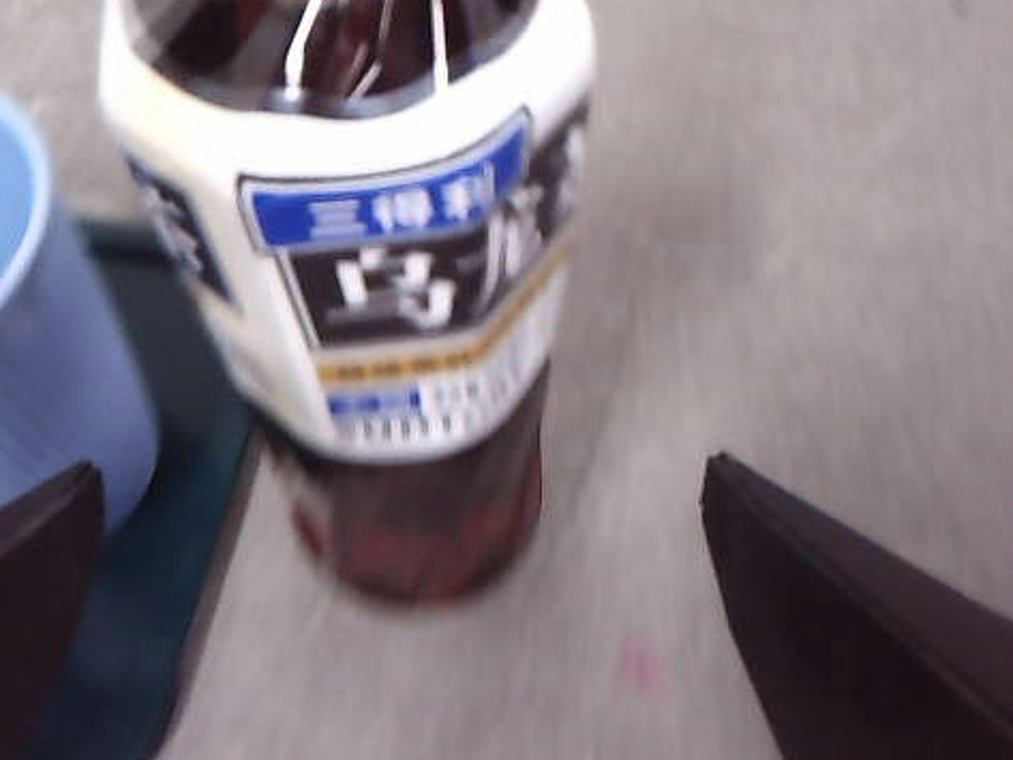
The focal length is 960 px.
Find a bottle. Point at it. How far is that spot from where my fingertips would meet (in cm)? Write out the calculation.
Where the fingertips would meet: pixel (410, 489), depth ≈ 12.3 cm
Bottle: pixel (350, 46), depth ≈ 10.0 cm
Forward = object depth − fingertip depth = 10.0 − 12.3 = -2.3 cm
Right of the fingertips ≈ -0.6 cm
Down from the fingertips ≈ -5.2 cm
Total distance = √(forward² + right² + down²) = √((-2.3)² + (-0.6)² + (-5.2)²) = 5.7 cm
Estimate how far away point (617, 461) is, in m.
0.256
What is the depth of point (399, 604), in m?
0.235
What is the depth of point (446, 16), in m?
0.102
